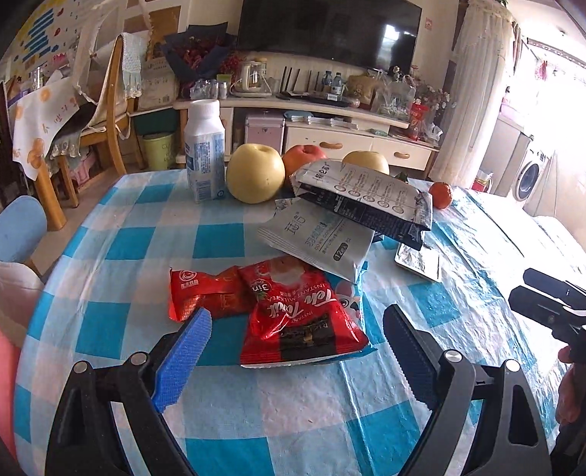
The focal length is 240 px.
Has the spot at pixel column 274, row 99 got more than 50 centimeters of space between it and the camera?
Yes.
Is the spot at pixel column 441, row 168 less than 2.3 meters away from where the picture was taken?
Yes.
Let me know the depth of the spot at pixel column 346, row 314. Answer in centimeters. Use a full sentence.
The spot at pixel column 346, row 314 lies at roughly 16 centimeters from the camera.
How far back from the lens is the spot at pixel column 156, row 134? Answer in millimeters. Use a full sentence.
From the lens, the spot at pixel column 156, row 134 is about 1160 millimeters away.
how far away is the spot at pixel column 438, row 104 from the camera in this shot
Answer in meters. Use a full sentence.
Measured from the camera, the spot at pixel column 438, row 104 is 1.29 meters away.
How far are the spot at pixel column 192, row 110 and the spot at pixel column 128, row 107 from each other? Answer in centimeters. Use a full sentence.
The 3D distance between the spot at pixel column 192, row 110 and the spot at pixel column 128, row 107 comes to 134 centimeters.
